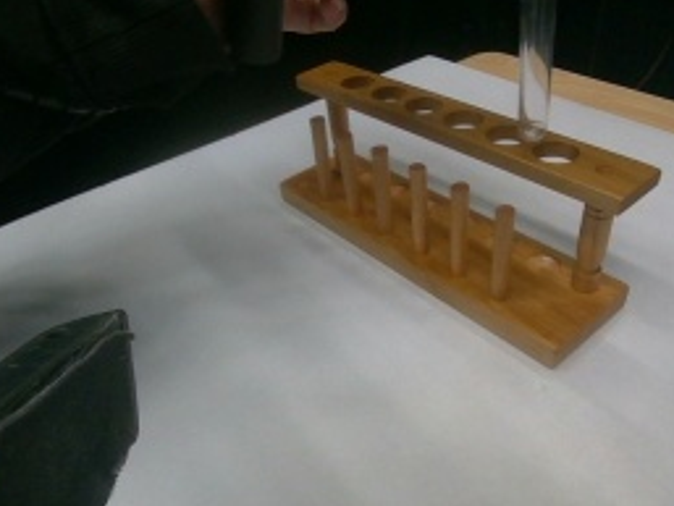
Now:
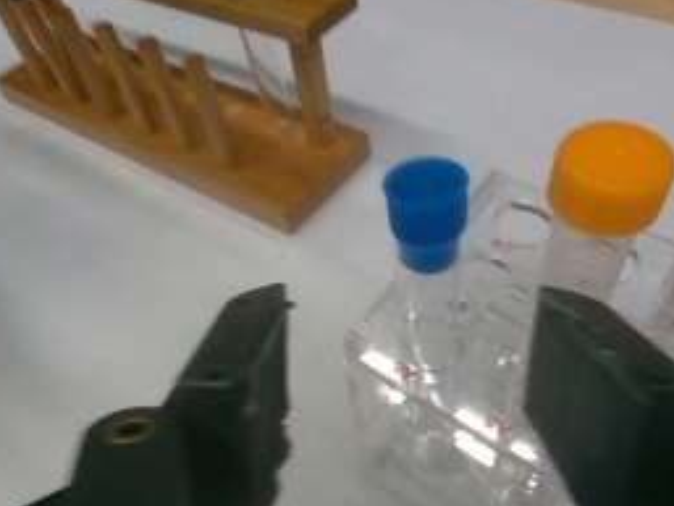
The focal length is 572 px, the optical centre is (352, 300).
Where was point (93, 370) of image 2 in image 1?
[373, 462]
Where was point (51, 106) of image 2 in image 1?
[330, 214]
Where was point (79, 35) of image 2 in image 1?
[385, 167]
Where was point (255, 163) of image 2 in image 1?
[521, 297]
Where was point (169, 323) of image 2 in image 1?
[440, 432]
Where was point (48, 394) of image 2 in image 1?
[335, 476]
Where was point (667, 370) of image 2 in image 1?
on the gripper
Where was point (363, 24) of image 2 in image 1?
hidden
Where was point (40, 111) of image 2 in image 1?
[316, 215]
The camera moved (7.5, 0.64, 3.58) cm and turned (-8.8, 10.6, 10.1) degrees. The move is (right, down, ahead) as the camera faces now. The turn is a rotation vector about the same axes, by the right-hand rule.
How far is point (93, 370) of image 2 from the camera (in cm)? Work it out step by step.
Same point in image 1: (373, 462)
Lens distortion: small
With the camera's turn undone = (373, 462) rotated by (8.8, -10.6, -10.1) degrees = (288, 375)
Shift in x = 288 − 93 = 195 px
Pixels from centre = 288 − 352 = -64 px
Depth = (focal length × move right − pixels from centre × move ahead) ÷ shift = (572 × 7.5 − (-64) × 3.58) ÷ 195 = (4290 − (-229.12)) ÷ 195 = 4519.12 ÷ 195 = 23.2 cm
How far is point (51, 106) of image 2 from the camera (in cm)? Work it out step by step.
Same point in image 1: (330, 214)
Lens distortion: small
With the camera's turn undone = (330, 214) rotated by (8.8, -10.6, -10.1) degrees = (196, 133)
Shift in x = 196 − 51 = 145 px
Pixels from centre = 196 − 352 = -156 px
Depth = (focal length × move right − pixels from centre × move ahead) ÷ shift = (572 × 7.5 − (-156) × 3.58) ÷ 145 = (4290 − (-558.48)) ÷ 145 = 4848.48 ÷ 145 = 33.4 cm
